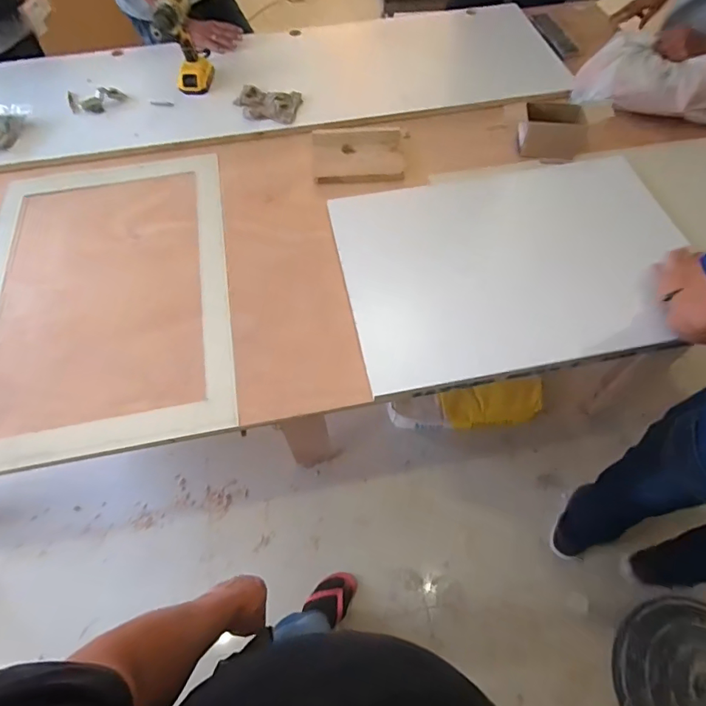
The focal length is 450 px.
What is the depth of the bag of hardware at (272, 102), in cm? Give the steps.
Edge pixels: (234, 100), (298, 110)
Physical span ≈ 16.7 cm
Span in pixels = √((298 − 234)² + (110 − 100)²) = 65 px
Distance from the camera = focal length × physical span ÷ span in pixels = 450 × 16.7 ÷ 65 = 115.6 cm
